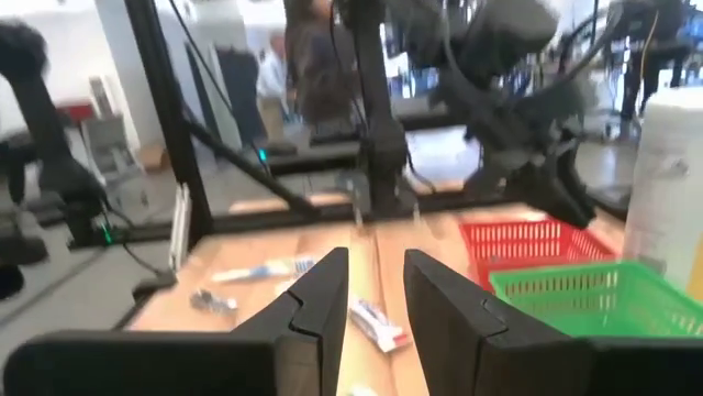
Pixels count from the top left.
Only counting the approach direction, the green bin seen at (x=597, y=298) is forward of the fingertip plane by 22 cm.
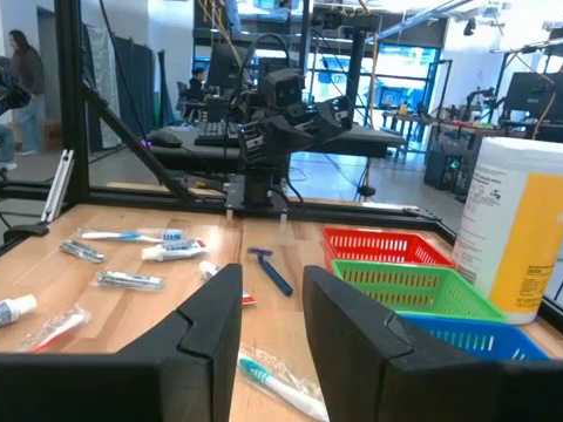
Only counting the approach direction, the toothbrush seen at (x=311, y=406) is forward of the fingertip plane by 14 cm.
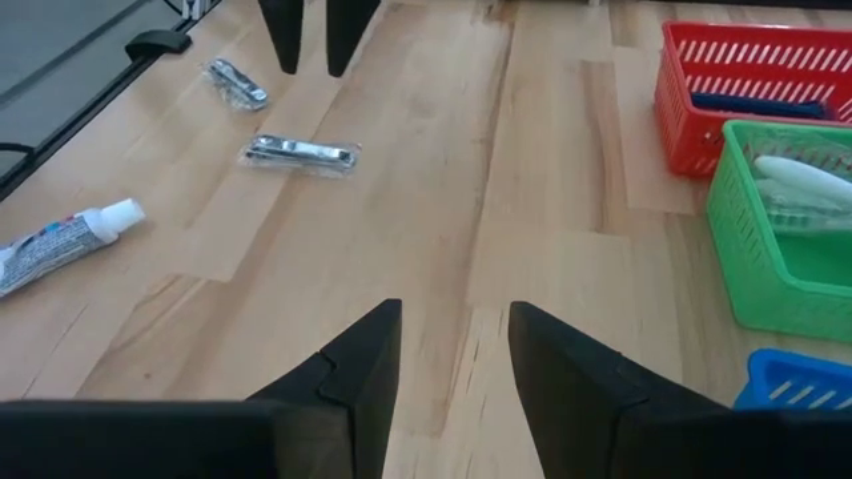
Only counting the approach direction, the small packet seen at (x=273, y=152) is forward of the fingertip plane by 22 cm.
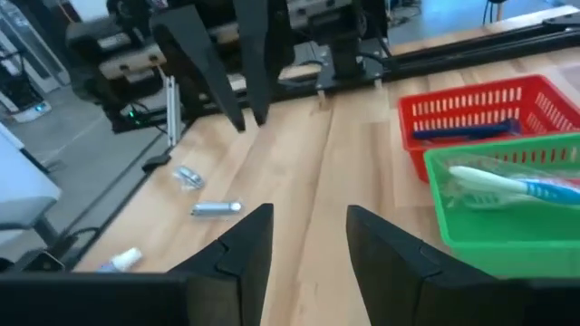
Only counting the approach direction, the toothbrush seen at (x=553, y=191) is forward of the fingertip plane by 9 cm.
